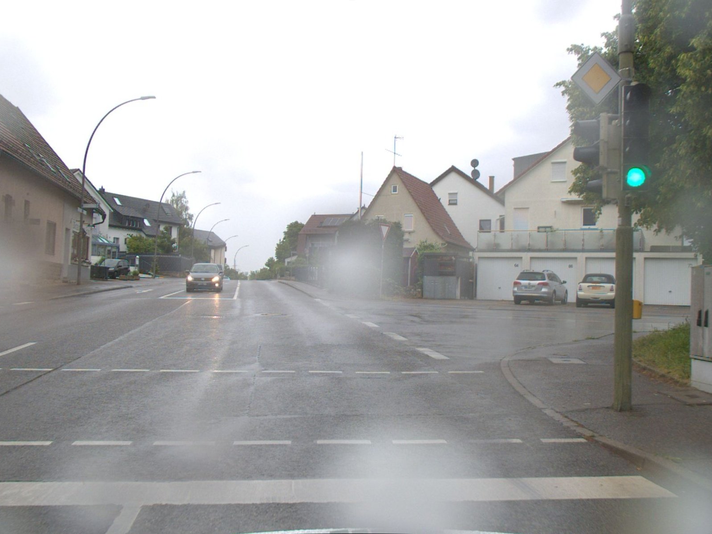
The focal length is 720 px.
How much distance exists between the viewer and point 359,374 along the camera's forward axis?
10290 mm

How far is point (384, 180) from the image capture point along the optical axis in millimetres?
63008

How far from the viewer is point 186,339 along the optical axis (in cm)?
1416

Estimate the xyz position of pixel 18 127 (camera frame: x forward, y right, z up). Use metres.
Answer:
(39.47, -18.67, 7.35)

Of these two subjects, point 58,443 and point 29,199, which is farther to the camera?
point 29,199

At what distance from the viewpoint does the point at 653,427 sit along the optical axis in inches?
268

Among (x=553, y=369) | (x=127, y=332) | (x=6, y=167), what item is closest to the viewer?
(x=553, y=369)

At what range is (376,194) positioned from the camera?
62.6 meters

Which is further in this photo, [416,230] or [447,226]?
[447,226]

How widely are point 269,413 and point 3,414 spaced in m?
2.71

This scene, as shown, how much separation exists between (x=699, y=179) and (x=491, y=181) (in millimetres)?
67544

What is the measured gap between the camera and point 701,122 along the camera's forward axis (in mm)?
10683

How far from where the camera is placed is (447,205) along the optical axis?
7280cm

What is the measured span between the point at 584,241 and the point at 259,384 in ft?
119

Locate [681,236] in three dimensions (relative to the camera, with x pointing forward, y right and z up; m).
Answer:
(11.96, 5.39, 0.48)

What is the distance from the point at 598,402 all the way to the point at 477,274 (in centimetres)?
3128

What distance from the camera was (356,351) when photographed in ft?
42.1

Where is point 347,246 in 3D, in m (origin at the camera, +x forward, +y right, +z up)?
(37.74, -0.45, 1.03)

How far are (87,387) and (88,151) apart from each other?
32.7 metres

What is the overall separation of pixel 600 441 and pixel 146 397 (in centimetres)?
495

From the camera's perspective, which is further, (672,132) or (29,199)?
(29,199)

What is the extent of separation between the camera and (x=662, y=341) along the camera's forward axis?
37.0ft

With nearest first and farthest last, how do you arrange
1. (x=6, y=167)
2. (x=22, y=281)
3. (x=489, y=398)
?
1. (x=489, y=398)
2. (x=6, y=167)
3. (x=22, y=281)
